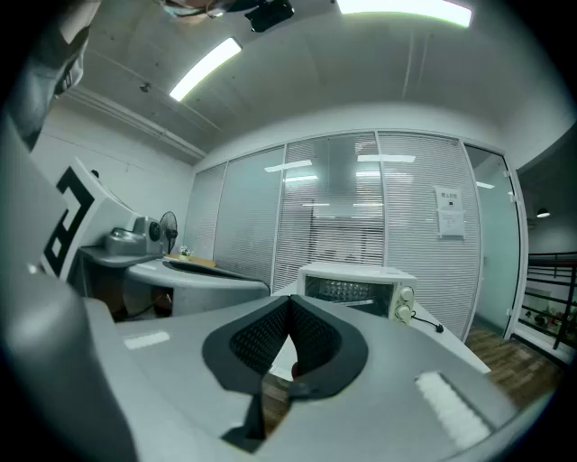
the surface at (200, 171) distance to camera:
7.5 ft
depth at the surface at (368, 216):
3.7 ft
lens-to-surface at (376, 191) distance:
3.6 ft
